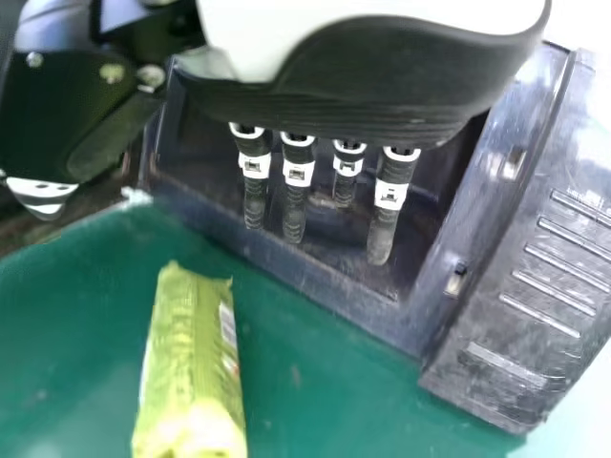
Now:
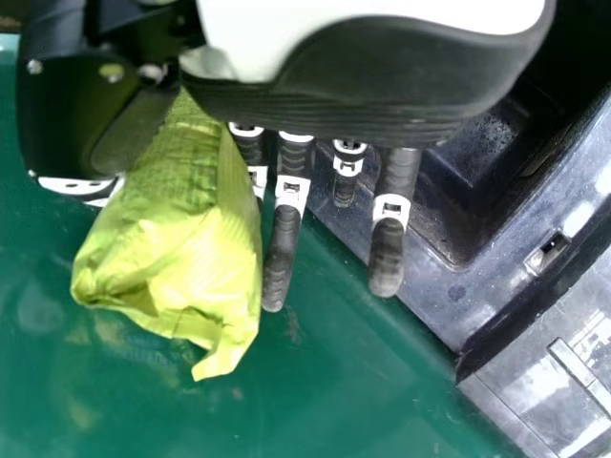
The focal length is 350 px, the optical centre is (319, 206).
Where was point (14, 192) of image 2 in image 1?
[115, 349]
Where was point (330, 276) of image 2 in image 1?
[318, 331]
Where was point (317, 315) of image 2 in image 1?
[312, 362]
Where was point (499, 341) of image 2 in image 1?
[437, 348]
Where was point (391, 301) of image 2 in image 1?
[367, 335]
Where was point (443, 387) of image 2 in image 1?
[413, 385]
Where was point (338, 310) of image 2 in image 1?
[326, 354]
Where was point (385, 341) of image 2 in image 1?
[363, 365]
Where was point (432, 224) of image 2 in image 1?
[387, 268]
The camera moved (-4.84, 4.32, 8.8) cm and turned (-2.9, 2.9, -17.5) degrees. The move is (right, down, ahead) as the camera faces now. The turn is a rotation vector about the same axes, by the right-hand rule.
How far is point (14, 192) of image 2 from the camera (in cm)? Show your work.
Match in image 1: (115, 349)
Lens distortion: too large to triangulate
Depth ~ 9.7 cm
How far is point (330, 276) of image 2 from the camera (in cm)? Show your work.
Match in image 1: (318, 331)
Lens distortion: small
With the camera's turn undone = (318, 331) rotated by (2.9, -2.9, 17.5) degrees = (266, 303)
Shift in x = 266 - 330 = -64 px
Pixels from centre = 266 - 319 = -53 px
Depth = (focal length * move right - pixels from centre * move ahead) / shift = (350 * (-4.84) - (-53) * 8.8) / (-64) = (-1694 - (-466.4)) / (-64) = -1227.6 / (-64) = 19.2 cm
